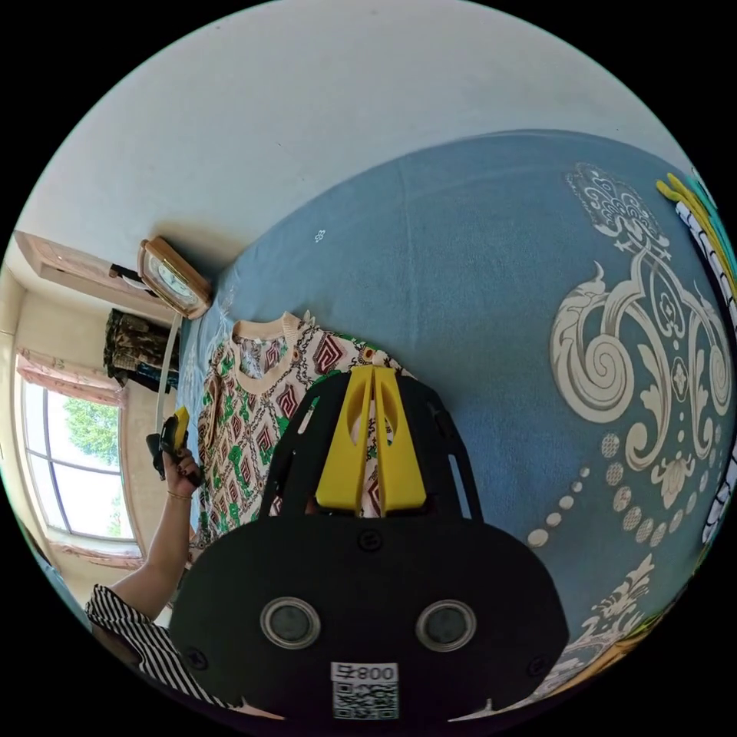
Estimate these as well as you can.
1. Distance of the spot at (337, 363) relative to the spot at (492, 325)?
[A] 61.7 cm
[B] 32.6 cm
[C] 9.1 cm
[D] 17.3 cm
D
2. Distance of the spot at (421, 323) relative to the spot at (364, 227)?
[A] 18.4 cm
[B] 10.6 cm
A
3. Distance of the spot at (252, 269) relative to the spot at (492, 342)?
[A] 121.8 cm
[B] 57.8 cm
B
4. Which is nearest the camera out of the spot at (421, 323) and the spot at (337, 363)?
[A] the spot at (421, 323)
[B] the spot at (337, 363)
A
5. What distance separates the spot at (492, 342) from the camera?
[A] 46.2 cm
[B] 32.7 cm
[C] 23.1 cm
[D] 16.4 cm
D
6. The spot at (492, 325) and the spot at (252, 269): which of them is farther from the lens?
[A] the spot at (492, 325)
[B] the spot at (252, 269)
B
